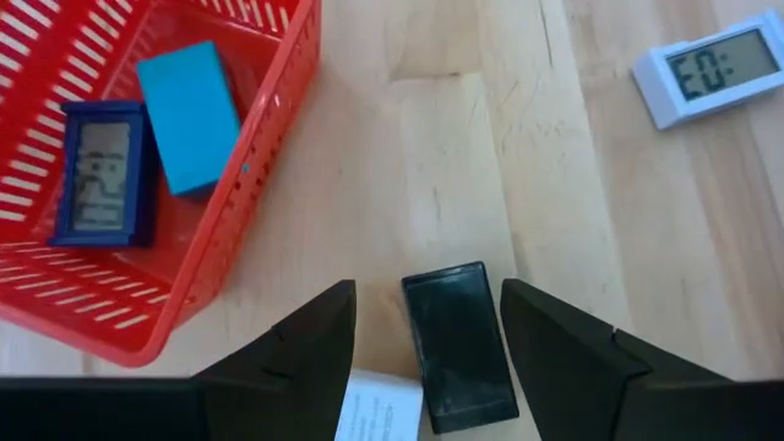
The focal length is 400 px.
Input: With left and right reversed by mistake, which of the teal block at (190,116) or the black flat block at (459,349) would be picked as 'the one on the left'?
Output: the black flat block
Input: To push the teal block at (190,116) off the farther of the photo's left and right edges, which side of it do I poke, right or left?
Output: left
